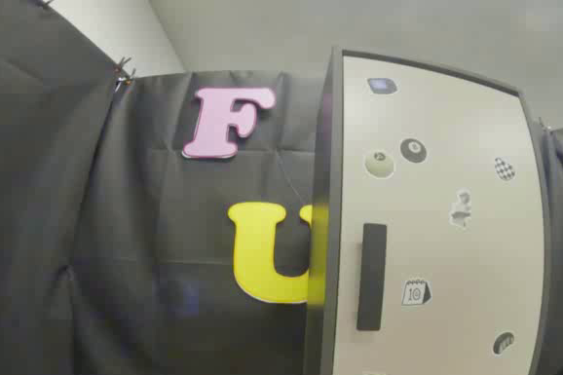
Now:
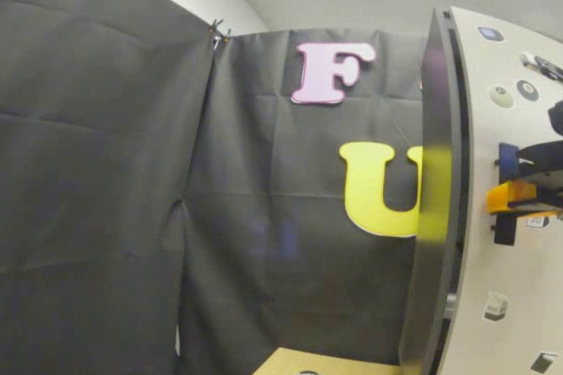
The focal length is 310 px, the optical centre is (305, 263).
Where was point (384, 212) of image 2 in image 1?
[274, 278]
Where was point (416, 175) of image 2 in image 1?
[308, 237]
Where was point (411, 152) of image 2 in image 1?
[303, 211]
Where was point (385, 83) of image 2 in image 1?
[281, 133]
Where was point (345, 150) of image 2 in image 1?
[234, 211]
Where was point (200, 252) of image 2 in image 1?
[89, 320]
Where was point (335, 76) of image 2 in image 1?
[230, 126]
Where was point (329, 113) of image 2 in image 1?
[220, 169]
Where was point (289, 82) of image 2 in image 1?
[182, 133]
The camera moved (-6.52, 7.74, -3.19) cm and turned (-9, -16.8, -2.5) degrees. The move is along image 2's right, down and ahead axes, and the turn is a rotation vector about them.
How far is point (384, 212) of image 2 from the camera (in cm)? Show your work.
Match in image 1: (274, 278)
Lens distortion: too large to triangulate
Depth ≈ 86.1 cm
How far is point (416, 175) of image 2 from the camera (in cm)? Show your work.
Match in image 1: (308, 237)
Lens distortion: too large to triangulate
Depth ≈ 83.9 cm
